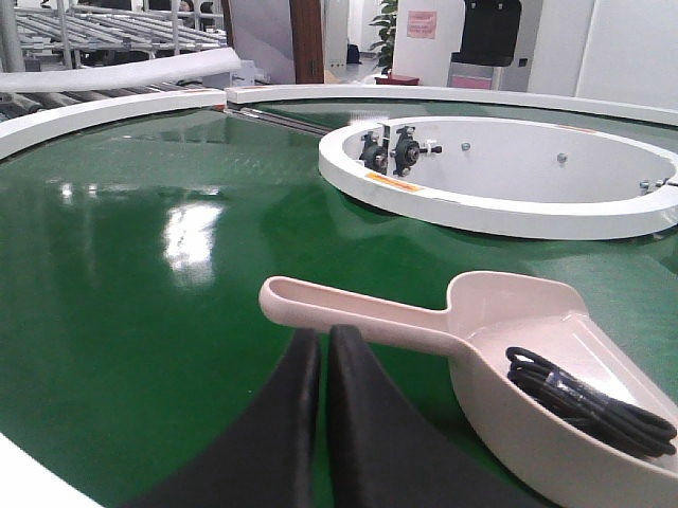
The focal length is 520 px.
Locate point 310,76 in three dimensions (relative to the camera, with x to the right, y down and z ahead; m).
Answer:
(-0.049, -0.594, 2.018)

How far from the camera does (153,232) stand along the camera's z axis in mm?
597

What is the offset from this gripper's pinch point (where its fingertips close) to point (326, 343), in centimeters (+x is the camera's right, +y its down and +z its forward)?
(0.2, 4.3, 22.0)

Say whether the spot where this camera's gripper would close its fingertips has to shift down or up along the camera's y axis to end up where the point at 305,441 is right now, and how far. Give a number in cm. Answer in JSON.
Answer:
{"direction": "down", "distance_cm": 3.3}

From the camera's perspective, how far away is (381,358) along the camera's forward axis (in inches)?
15.79

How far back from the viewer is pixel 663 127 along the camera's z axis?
141.1cm

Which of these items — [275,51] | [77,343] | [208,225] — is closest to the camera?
[77,343]

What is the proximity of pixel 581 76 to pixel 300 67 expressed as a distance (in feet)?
7.842

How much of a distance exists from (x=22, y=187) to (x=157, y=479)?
22.25 inches

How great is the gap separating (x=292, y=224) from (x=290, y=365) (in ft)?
1.578

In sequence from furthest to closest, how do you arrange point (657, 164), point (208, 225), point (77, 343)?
point (657, 164) > point (208, 225) > point (77, 343)

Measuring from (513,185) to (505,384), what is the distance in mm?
937

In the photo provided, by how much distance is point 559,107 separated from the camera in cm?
159.2

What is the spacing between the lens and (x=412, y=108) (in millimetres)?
1545

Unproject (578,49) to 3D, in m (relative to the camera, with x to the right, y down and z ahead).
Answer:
(1.686, -1.202, 3.484)

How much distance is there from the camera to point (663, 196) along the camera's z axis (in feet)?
2.234

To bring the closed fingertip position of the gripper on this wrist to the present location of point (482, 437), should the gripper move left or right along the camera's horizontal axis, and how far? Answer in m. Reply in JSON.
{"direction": "right", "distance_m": 0.096}

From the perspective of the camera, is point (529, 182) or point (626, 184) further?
point (529, 182)

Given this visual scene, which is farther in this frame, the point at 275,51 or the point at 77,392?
the point at 275,51

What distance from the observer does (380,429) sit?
0.282 ft

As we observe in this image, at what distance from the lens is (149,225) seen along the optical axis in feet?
2.023

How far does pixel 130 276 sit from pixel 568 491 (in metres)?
0.394

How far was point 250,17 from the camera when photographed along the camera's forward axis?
6.895 feet

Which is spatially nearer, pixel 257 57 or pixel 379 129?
pixel 379 129

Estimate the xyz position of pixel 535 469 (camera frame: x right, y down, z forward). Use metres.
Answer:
(0.113, 0.127, 0.282)

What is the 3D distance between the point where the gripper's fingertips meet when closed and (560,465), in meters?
0.208

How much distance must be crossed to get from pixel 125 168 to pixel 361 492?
802 millimetres
